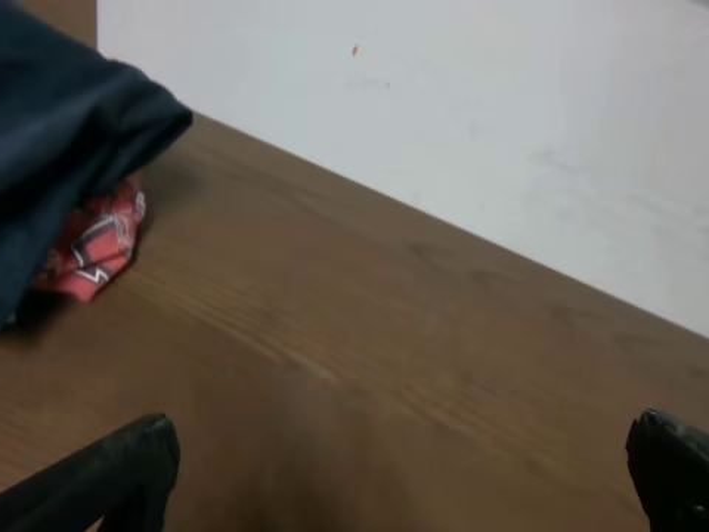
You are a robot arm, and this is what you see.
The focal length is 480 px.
Query: Before approaching the garment at (52, 118), how far must I move horizontally and vertically to be lined up? Answer in cm.
Result: left 23 cm and up 2 cm
Query: Which way, and how far, should the hand shift sideways to be centered on the cloth at (92, 251)? Answer in cm.
Result: left 25 cm
